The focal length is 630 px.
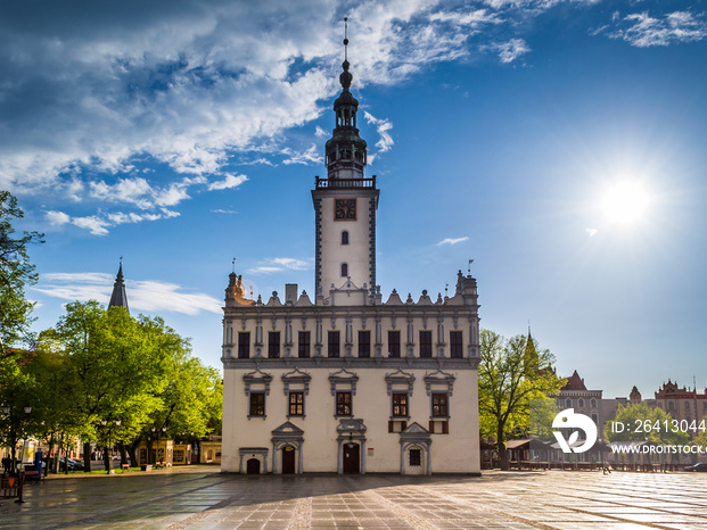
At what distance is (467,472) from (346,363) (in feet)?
43.2

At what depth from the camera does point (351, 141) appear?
208 ft

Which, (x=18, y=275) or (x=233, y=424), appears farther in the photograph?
(x=233, y=424)

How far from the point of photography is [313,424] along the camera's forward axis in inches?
2069

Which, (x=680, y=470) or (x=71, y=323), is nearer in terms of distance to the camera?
(x=71, y=323)

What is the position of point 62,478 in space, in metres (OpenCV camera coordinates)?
(-21.34, 15.63, 46.24)

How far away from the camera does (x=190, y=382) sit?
67.3m

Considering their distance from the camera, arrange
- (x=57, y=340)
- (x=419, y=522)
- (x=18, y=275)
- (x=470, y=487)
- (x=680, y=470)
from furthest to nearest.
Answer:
(x=680, y=470)
(x=57, y=340)
(x=470, y=487)
(x=18, y=275)
(x=419, y=522)

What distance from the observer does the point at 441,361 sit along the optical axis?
53.0 metres

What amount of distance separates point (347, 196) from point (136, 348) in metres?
24.0

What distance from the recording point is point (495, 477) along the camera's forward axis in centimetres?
5201

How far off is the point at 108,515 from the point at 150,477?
2935 centimetres

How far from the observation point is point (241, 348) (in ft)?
179

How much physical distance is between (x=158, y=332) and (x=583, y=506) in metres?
48.9

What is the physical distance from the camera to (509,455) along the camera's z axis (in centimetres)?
7631

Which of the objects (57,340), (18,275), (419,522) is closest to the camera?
(419,522)

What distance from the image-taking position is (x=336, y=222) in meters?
61.0

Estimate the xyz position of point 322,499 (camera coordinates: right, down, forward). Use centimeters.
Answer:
(-141, 1081, 2912)

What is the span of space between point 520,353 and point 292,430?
26371 millimetres

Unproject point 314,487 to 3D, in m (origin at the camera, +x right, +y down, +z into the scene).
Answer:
(-2.29, 13.16, 37.42)

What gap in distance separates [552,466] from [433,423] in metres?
28.6

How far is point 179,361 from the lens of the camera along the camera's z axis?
67.4m

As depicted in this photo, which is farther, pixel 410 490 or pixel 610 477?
pixel 610 477
